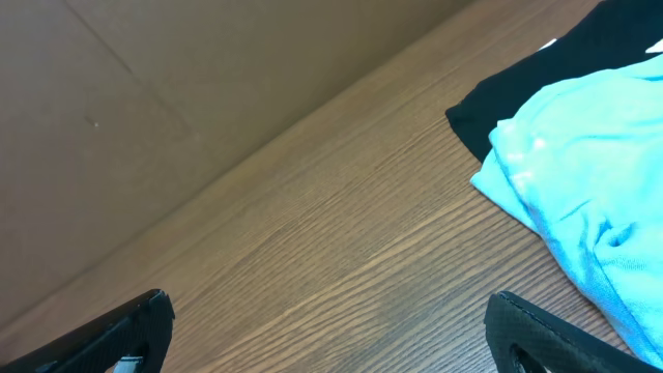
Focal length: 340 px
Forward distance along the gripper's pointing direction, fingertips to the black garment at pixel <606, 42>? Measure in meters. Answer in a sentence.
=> The axial distance from the jaws to the black garment at pixel <606, 42> is 0.299 m.
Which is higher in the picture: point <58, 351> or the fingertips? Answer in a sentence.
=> The fingertips are higher in the picture.
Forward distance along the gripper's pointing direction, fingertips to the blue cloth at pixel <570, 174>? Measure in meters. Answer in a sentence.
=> The axial distance from the jaws to the blue cloth at pixel <570, 174> is 0.146 m.
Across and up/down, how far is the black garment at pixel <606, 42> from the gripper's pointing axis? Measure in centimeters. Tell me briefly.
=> You'd move 28.2 cm right and 6.2 cm up.
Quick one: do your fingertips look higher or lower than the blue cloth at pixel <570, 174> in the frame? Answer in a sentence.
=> The fingertips are lower in the frame.
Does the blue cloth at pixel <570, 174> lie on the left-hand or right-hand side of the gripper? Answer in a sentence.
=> With respect to the fingers, the blue cloth at pixel <570, 174> is located on the right.
